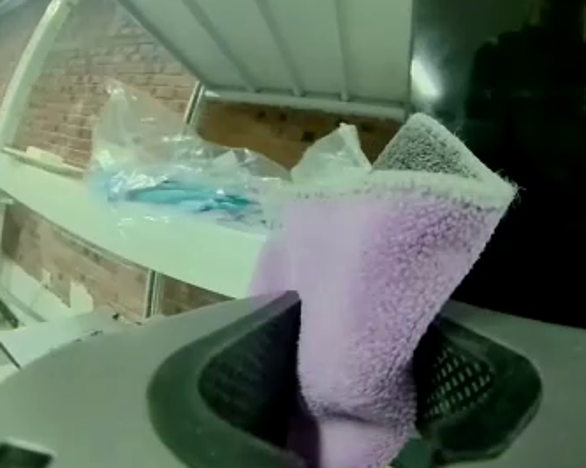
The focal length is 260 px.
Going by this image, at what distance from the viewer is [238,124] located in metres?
0.902

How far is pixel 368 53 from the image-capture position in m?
0.486

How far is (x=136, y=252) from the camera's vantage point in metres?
0.257

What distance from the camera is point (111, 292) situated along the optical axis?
107.7 centimetres

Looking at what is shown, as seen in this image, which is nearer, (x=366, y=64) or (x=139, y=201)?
(x=139, y=201)

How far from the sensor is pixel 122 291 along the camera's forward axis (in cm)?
105.9

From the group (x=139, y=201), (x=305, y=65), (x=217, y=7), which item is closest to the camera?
(x=139, y=201)

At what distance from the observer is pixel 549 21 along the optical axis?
0.075m

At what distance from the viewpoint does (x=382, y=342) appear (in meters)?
0.070

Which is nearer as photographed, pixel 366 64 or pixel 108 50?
pixel 366 64

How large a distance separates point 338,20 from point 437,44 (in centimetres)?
41.8

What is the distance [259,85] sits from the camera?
77.8cm

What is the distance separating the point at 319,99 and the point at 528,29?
0.754m

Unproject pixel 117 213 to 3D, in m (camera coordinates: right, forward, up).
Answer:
(-0.178, 0.255, 0.013)

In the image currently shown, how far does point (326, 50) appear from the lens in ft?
1.677

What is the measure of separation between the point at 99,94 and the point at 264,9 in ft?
3.883

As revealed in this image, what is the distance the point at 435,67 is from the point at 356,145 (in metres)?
0.217

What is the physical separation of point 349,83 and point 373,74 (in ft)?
0.305

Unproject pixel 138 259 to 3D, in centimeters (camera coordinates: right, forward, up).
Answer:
(-15.2, 25.8, -3.0)

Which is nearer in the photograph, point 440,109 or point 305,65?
point 440,109

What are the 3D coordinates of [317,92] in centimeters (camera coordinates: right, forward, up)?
(6.8, 75.1, 44.1)

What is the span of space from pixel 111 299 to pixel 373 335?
130.8 centimetres

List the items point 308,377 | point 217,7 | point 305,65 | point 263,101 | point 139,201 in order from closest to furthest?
point 308,377, point 139,201, point 217,7, point 305,65, point 263,101
